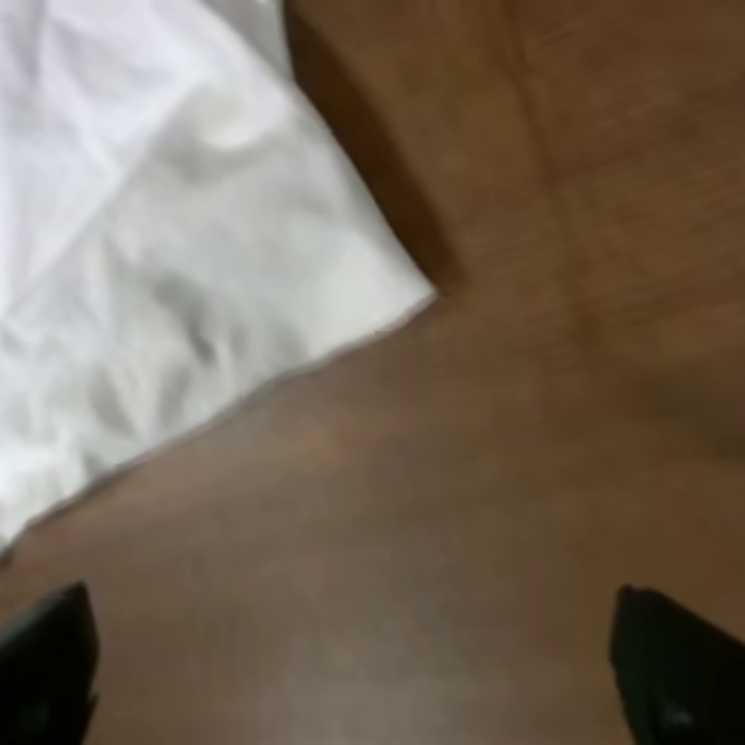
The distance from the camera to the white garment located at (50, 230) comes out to 20.5 cm.
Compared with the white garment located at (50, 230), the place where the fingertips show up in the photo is lower.
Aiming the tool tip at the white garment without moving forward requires 9.8 cm to the left and 2.5 cm up.
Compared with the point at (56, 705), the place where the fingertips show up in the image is higher.
